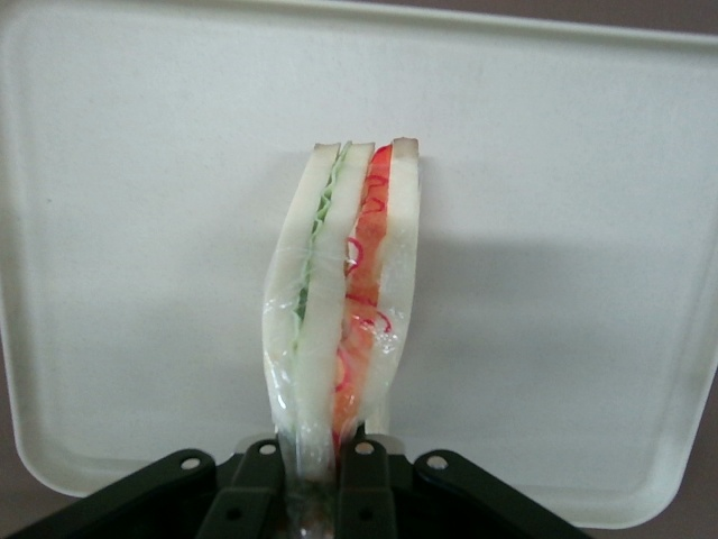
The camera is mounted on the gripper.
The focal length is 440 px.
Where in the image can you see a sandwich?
(342, 303)
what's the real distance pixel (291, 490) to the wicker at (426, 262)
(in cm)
No wicker in this image.
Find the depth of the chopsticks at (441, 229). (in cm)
Not visible.
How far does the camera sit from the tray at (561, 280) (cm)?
About 23.3 cm.
